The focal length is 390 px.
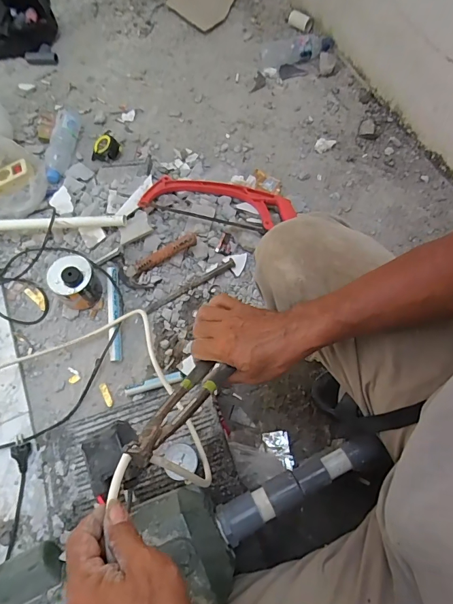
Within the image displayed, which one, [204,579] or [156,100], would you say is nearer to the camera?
[204,579]

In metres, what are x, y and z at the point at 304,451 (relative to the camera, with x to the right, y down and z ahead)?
(0.154, 0.296, 0.768)

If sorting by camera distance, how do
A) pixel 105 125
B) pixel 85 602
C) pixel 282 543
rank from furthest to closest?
1. pixel 105 125
2. pixel 282 543
3. pixel 85 602

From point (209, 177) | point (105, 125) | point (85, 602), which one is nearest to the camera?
point (85, 602)

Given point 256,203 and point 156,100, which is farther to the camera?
point 156,100

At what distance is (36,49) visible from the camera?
126.9 centimetres

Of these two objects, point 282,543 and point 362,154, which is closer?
point 282,543

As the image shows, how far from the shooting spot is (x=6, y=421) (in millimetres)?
804

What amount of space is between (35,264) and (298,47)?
98.9cm

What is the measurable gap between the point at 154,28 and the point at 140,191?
0.749 m

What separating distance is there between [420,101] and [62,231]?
37.85 inches

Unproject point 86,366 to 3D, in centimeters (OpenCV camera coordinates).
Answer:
(-31.3, 14.3, 86.9)

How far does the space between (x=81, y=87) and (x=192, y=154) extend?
1.564 feet

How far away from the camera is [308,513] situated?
720 millimetres

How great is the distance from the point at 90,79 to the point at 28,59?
9.12 inches

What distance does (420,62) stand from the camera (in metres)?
0.942

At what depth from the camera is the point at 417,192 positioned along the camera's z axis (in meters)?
0.987

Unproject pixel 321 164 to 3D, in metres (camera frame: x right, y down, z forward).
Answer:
(0.255, -0.370, 1.045)

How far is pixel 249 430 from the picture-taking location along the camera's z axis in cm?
78.6

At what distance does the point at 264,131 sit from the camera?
1.100m

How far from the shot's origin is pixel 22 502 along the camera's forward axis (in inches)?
29.07

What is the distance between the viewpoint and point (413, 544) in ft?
1.053

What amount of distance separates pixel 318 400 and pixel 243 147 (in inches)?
27.88
